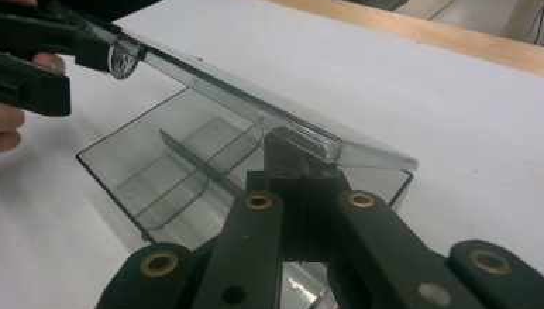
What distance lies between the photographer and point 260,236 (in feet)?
0.202

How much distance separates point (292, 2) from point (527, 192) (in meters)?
0.432

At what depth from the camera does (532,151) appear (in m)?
0.232

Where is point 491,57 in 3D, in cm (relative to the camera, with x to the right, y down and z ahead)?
(25.4, -11.3, 35.6)

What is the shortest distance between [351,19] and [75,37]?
14.46 inches

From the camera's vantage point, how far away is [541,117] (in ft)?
0.835

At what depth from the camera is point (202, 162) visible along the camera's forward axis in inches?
8.66

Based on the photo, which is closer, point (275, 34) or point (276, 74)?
point (276, 74)

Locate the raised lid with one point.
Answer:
(252, 107)

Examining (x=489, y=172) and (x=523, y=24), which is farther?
(x=523, y=24)

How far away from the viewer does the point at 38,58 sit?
0.211 metres

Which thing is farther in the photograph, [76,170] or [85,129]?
[85,129]

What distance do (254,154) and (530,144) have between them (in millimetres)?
215

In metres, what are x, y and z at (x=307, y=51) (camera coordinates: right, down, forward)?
(0.042, -0.120, 0.359)

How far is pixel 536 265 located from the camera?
0.578ft

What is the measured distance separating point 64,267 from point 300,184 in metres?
0.198

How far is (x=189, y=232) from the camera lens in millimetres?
208

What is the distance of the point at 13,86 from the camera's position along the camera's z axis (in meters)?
0.153
